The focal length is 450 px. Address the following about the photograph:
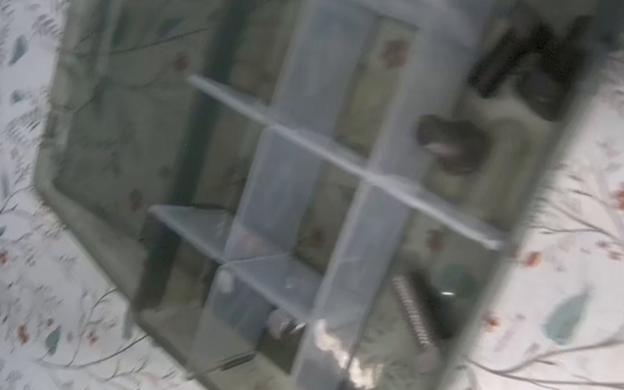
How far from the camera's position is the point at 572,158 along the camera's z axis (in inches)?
7.85

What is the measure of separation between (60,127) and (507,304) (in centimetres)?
39.7

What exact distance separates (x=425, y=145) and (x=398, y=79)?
0.232 ft

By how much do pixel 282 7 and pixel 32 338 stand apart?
15.01 inches

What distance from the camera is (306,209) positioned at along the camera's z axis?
286 mm

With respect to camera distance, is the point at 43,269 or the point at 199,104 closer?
the point at 199,104

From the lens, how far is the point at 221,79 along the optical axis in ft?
0.944

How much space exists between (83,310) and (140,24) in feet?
0.748

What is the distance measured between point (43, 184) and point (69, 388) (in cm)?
17.1

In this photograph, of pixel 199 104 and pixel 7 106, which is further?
pixel 7 106

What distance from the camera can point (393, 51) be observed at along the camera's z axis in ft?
0.854

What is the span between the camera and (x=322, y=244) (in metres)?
0.283

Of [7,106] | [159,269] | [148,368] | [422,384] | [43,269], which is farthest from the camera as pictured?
[7,106]

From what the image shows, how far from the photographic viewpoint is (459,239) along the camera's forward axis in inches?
9.05

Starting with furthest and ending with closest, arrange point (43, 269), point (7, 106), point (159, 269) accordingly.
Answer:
point (7, 106)
point (43, 269)
point (159, 269)

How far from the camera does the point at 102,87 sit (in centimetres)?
41.7

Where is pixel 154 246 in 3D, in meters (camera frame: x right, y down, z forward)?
(-0.093, 0.031, 0.300)

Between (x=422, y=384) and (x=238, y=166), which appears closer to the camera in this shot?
(x=422, y=384)

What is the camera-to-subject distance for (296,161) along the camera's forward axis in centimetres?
26.0

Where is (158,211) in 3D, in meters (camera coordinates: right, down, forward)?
(-0.084, 0.011, 0.281)

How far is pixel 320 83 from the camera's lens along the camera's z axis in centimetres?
24.9

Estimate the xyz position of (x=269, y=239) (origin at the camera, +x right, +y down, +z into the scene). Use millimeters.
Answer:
(-22, 25, 270)

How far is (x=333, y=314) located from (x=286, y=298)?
0.025 m
